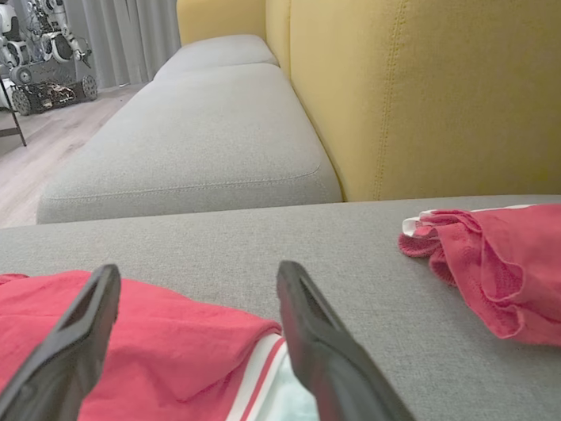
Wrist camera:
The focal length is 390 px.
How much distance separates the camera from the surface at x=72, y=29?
337.5 cm
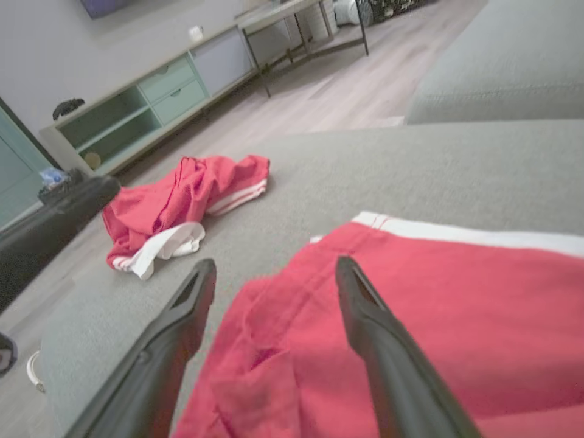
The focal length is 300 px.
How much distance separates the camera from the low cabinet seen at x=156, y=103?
196.8 cm
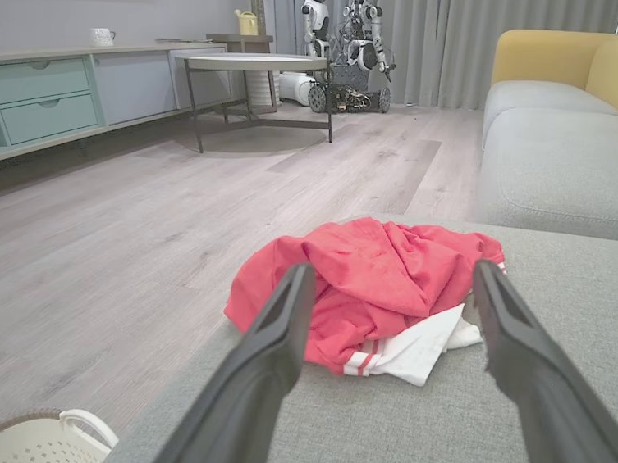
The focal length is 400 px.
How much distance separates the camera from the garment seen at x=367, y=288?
30.9 cm
